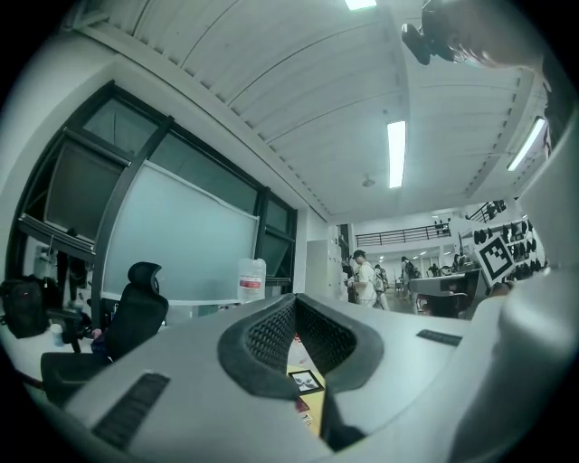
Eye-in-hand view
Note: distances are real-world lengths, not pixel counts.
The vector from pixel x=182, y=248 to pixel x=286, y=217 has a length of 209 centimetres.
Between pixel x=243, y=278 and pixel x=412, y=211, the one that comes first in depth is pixel x=243, y=278.
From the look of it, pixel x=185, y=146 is 124 centimetres from the camera.
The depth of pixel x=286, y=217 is 293 centimetres.
